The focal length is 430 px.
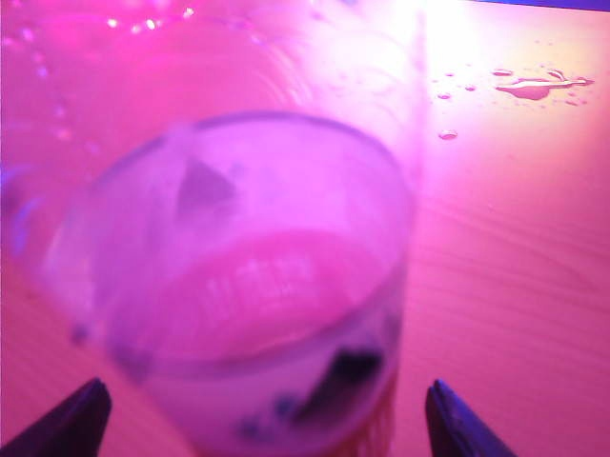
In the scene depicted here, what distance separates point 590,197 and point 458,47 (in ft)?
0.747

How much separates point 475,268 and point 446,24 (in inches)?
13.37

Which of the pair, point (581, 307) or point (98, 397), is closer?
point (98, 397)

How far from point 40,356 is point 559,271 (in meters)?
0.262

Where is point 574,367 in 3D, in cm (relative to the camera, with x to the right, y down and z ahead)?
(11.3, 6.0, 18.6)

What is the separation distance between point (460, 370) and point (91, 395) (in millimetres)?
152

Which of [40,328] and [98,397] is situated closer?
[98,397]

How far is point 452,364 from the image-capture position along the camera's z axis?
192 millimetres

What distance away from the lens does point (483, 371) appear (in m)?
0.188

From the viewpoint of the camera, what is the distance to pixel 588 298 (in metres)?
0.210

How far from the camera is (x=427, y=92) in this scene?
0.364 metres

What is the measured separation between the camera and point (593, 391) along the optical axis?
0.584 feet

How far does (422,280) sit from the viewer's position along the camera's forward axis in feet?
0.740

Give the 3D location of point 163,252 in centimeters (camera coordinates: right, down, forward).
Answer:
(-8.8, 1.5, 25.9)

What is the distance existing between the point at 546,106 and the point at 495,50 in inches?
4.08

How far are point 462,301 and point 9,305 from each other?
24.0 centimetres

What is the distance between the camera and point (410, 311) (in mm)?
213

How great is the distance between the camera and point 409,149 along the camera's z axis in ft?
1.011

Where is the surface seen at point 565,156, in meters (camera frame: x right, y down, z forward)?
(0.169, -0.047, 0.288)

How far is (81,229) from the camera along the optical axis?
27.6cm

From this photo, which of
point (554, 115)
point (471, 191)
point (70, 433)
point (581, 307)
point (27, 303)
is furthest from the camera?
point (554, 115)

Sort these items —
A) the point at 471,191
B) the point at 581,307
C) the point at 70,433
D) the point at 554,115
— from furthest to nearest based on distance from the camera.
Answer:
the point at 554,115 → the point at 471,191 → the point at 581,307 → the point at 70,433

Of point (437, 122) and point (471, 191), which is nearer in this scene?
point (471, 191)
